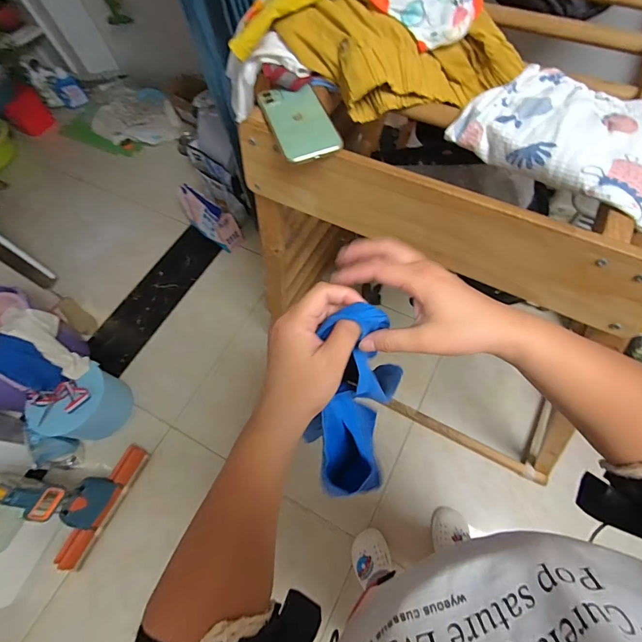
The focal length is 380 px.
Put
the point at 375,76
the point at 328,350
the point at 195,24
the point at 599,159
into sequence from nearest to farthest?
the point at 328,350
the point at 599,159
the point at 375,76
the point at 195,24

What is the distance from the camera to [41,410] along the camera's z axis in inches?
53.17

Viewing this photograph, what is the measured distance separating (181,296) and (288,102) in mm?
1406

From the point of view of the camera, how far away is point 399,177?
438 mm

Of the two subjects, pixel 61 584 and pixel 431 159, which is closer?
pixel 431 159

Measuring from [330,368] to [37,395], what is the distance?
143.3cm

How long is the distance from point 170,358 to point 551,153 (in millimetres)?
1542

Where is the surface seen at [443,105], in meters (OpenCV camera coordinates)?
(0.170, -0.299, 0.489)

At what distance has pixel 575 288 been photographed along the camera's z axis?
1.411 feet

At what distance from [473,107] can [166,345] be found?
4.958ft

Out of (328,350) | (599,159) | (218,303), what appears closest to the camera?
(328,350)

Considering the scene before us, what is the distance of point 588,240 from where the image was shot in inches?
14.33

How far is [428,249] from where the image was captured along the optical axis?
1.728 ft

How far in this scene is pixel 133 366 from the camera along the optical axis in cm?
160.7

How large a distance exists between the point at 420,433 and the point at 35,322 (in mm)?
1353

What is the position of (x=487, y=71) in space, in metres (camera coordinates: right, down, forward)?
(0.245, -0.367, 0.510)

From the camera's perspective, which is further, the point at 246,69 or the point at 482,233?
the point at 246,69

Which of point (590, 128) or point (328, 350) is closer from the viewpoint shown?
point (328, 350)

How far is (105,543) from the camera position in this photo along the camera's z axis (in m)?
1.356

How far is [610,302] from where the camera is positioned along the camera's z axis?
0.418 meters

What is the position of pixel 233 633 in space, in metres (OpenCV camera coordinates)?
(-0.055, 0.205, 0.269)

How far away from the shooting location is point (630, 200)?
365 mm

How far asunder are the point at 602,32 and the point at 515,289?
0.460 meters
